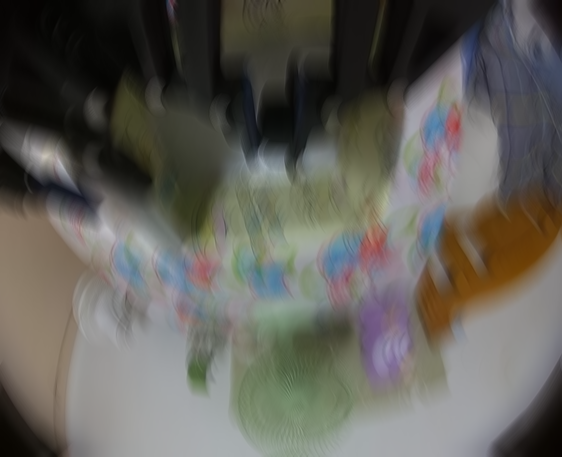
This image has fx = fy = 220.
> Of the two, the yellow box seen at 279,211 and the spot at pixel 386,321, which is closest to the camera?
The yellow box seen at 279,211
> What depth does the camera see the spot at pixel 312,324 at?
~474 mm
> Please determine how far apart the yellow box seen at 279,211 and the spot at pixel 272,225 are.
~14 mm
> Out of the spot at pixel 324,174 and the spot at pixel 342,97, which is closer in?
The spot at pixel 342,97
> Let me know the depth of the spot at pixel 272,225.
~162 mm
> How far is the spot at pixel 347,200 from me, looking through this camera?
~169 mm
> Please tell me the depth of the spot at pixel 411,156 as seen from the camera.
~210 mm
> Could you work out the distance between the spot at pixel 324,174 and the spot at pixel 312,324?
~417 mm
